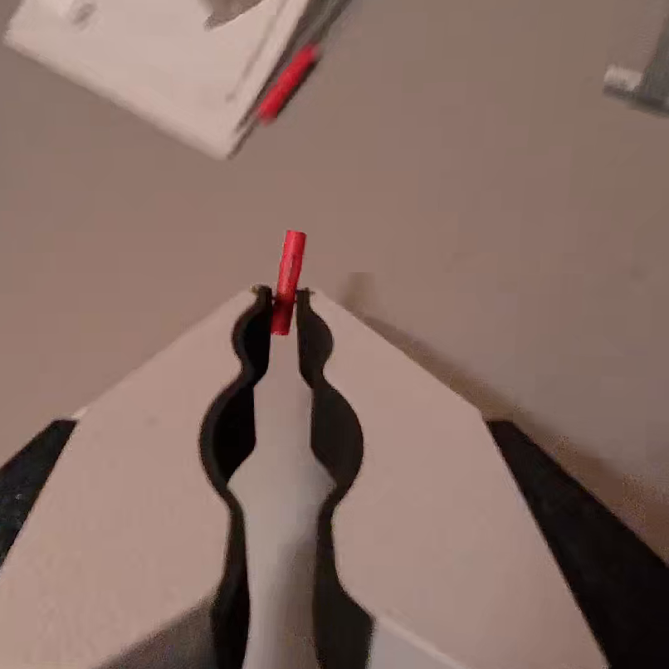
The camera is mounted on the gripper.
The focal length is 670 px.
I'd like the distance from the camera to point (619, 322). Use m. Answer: Around 0.164 m.
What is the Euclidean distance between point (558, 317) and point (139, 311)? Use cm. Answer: Just about 11.3 cm.
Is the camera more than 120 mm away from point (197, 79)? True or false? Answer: true
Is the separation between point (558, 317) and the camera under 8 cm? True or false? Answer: false
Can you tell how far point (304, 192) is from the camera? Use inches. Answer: It's about 7.5 in away.
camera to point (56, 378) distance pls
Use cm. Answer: Approximately 18.8 cm.
